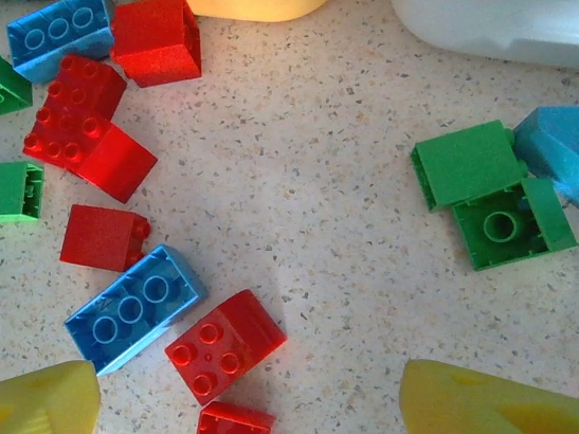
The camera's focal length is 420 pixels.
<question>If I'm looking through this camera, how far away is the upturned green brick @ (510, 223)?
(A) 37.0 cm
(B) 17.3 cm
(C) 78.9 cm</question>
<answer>B</answer>
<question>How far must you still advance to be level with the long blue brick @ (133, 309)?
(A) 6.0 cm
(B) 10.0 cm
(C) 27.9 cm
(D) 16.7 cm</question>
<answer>B</answer>
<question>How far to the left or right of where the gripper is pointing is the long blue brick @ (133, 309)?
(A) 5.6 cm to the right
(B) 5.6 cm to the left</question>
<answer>B</answer>
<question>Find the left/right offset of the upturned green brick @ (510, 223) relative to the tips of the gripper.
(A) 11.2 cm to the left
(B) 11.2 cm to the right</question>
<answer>B</answer>
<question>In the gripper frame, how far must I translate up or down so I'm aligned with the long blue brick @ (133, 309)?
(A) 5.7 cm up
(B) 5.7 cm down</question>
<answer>B</answer>
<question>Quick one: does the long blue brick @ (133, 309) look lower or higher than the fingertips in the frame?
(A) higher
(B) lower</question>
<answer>A</answer>
